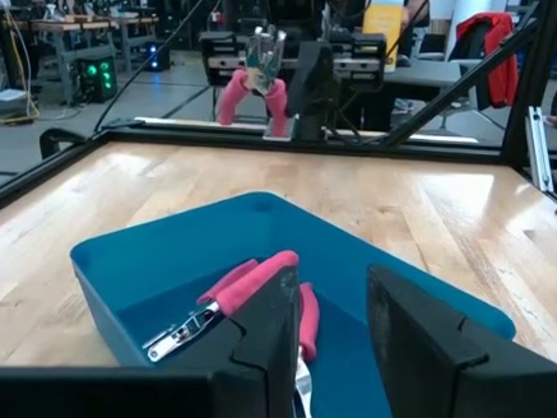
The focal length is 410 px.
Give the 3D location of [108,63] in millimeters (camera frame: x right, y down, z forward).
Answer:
(-1838, -1585, 4512)

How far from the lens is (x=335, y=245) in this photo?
0.341 m

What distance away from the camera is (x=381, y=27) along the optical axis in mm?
1177

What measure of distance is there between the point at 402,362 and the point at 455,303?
21.3cm

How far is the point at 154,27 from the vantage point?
4701 mm

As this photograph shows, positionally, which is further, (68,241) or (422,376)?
(68,241)

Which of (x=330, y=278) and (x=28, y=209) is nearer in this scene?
(x=330, y=278)

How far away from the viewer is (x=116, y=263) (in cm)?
32.7

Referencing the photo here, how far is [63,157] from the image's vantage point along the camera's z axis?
626 millimetres

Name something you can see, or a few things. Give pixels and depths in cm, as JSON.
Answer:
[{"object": "teal tray", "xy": [135, 291], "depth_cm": 34.5}]

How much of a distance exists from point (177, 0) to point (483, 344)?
5299 millimetres

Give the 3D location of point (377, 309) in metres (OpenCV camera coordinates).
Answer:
(0.022, 0.023, 0.092)

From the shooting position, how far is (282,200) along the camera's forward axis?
383 mm

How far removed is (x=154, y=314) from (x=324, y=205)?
27.1cm

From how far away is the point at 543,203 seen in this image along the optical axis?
1.868 feet

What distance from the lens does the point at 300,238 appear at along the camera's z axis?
37.4 centimetres

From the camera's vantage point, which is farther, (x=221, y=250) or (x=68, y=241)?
(x=68, y=241)

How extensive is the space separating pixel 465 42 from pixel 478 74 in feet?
10.108
